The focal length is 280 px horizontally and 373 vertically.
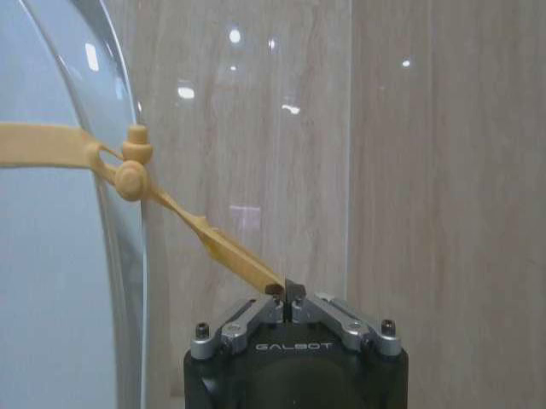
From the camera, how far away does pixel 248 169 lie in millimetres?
637

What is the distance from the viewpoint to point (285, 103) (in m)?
0.65

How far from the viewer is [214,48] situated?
64.2cm

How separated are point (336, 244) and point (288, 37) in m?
0.39

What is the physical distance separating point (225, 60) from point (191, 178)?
224 millimetres

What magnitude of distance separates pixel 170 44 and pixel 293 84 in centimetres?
29.3

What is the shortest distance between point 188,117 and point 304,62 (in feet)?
0.96

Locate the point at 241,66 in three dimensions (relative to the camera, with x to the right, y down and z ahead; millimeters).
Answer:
(-79, -253, 647)

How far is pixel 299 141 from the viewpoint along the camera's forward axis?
25.64 inches

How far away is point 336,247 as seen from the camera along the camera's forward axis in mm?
651

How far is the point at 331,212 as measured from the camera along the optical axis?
25.73 inches

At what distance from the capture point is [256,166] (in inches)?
25.16

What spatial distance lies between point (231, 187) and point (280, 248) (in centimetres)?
15.5

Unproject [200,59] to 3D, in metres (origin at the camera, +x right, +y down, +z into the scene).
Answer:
(-0.175, -0.261, 0.637)

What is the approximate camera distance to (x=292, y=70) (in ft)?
2.16

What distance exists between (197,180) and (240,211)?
111 mm

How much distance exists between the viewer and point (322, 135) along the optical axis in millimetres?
658

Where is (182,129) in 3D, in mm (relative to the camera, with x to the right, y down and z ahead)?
(-212, -135, 625)
